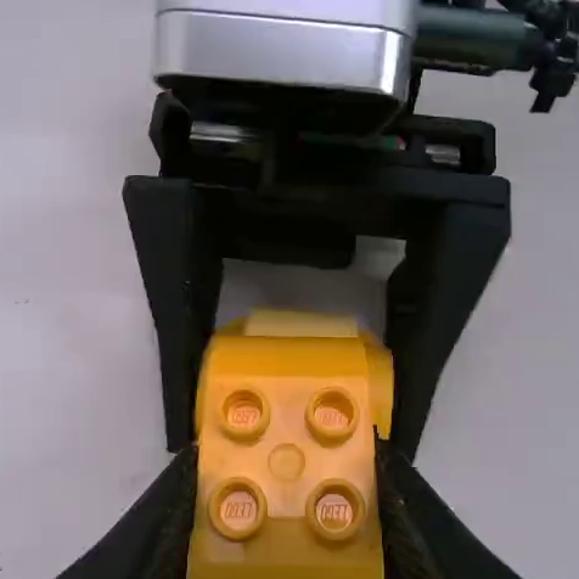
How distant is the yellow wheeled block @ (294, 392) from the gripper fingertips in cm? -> It's 1.7 centimeters.
